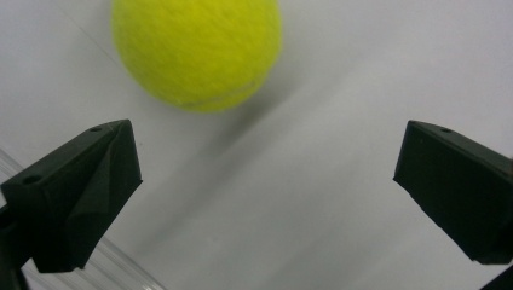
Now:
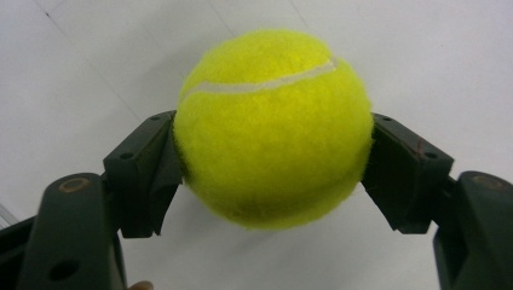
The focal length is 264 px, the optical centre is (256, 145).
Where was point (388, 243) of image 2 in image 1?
[342, 158]
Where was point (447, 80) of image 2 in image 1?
[381, 0]
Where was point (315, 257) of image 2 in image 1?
[275, 175]
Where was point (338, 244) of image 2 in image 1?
[295, 161]
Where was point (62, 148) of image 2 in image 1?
[33, 80]
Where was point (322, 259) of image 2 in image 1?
[282, 176]
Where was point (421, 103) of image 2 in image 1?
[360, 23]
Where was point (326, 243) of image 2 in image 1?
[284, 160]
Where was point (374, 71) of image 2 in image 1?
out of view
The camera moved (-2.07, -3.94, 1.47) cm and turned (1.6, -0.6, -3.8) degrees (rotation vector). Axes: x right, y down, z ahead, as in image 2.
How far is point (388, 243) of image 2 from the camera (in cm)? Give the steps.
Match in image 1: (342, 158)
Lens distortion: small
With the camera's turn undone = (342, 158) rotated by (-1.6, 0.6, 3.8) degrees = (344, 171)
Disparity in y = 171 - 243 = -72 px
Pixels from centre = 171 - 145 = 26 px
Depth = (focal length * move down - pixels from centre * move ahead) / disparity = (264 * (-3.94) - 26 * 1.47) / (-72) = (-1040.16 - 38.22) / (-72) = -1078.38 / (-72) = 15.0 cm
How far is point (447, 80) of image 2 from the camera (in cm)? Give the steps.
Match in image 1: (381, 0)
Lens distortion: small
With the camera's turn undone = (381, 0) rotated by (-1.6, 0.6, 3.8) degrees = (392, 17)
Disparity in y = 17 - 80 = -63 px
Pixels from centre = 17 - 145 = -128 px
Depth = (focal length * move down - pixels from centre * move ahead) / disparity = (264 * (-3.94) - (-128) * 1.47) / (-63) = (-1040.16 - (-188.16)) / (-63) = -852 / (-63) = 13.5 cm
